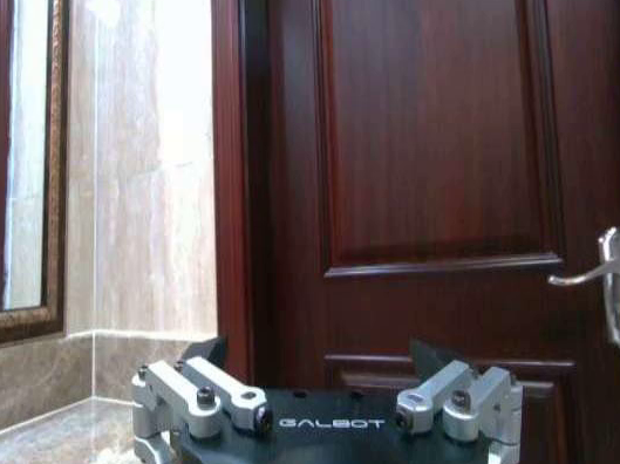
Seen from the camera, pixel column 597, row 428 lies at a depth of 24.9 in.
Of pixel column 155, row 169 and pixel column 571, row 61, the camera is farther from pixel column 155, row 169.
From where the picture was taken, pixel column 24, row 171 is about 42.9 in away.
